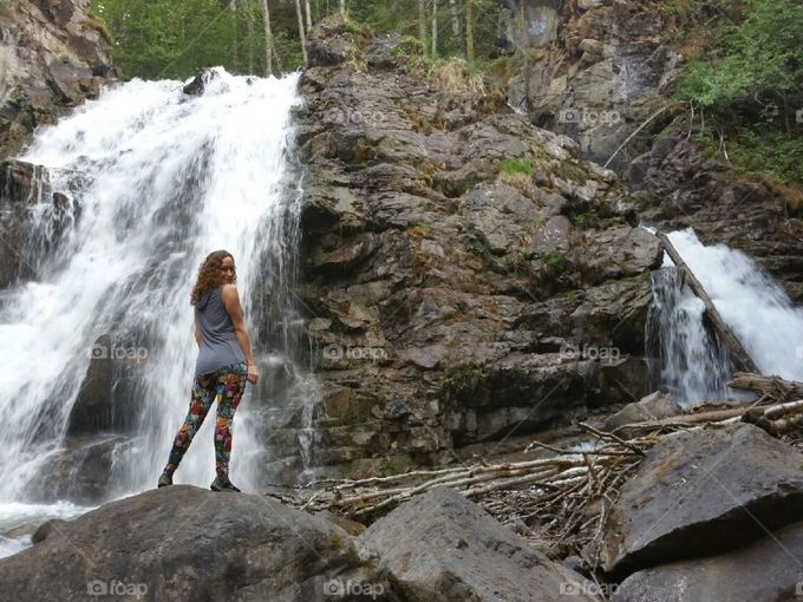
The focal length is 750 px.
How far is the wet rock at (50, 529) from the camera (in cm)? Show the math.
Edge pixels: (31, 544), (62, 519)
Actual size ~ 22.2 cm
Size in the image = sqrt((62 - 31)**2 + (544 - 519)**2) = 40 px
Depth = focal length * actual size / size in the image = 750 * 22.2 / 40 = 416.2 cm
